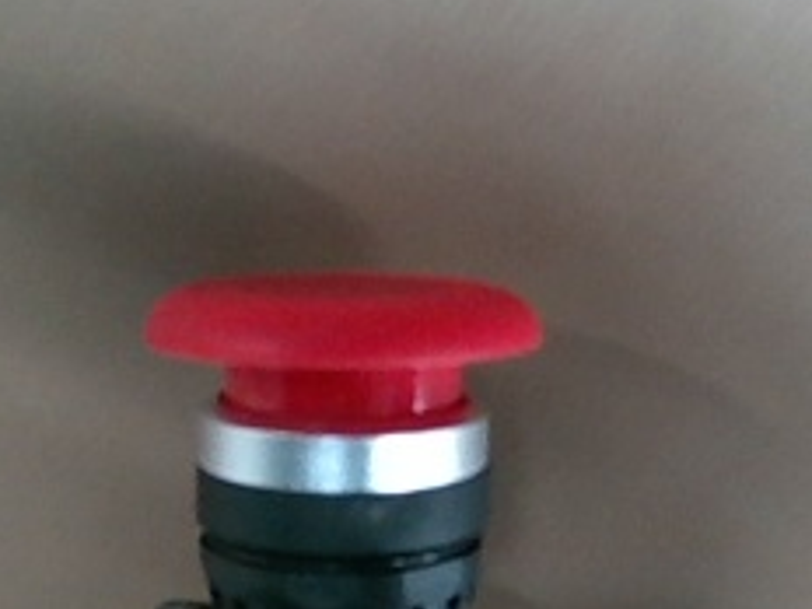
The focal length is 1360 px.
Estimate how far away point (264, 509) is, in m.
0.129
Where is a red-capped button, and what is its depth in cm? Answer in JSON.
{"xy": [320, 351], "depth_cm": 12.5}
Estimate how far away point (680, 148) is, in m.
0.155
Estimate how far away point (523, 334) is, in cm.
13.4
